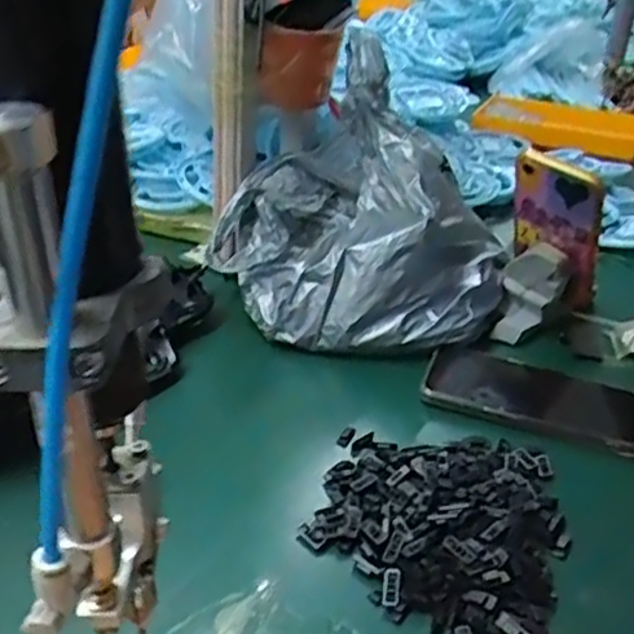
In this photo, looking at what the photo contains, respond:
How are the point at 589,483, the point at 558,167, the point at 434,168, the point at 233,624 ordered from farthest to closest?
the point at 434,168
the point at 558,167
the point at 589,483
the point at 233,624

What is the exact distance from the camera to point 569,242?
2.073ft

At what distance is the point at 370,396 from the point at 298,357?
0.231 feet

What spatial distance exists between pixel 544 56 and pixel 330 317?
3.061 ft

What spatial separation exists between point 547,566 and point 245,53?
18.43 inches

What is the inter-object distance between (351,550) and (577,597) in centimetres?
13.1

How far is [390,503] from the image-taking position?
485 millimetres

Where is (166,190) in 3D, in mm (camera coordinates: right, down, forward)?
(-161, -134, 827)

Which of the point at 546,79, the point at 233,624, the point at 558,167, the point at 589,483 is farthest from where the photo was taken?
the point at 546,79

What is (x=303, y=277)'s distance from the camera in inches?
24.83

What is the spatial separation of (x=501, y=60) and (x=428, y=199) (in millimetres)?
936

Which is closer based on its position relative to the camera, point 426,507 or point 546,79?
point 426,507

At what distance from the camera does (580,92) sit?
128.8 cm

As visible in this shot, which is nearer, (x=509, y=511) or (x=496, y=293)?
(x=509, y=511)

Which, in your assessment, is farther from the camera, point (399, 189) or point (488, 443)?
point (399, 189)

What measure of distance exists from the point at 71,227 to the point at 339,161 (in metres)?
0.623

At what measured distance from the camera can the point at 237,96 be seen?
68.0 cm

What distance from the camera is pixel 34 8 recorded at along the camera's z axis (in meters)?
0.921

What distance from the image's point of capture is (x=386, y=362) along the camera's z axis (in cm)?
62.8

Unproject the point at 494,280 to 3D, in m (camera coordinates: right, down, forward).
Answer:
(0.158, -0.033, 0.694)

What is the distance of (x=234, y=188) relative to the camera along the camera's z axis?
0.719m

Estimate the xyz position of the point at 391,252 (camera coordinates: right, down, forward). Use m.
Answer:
(0.058, -0.050, 0.611)

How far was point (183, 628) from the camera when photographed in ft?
1.344
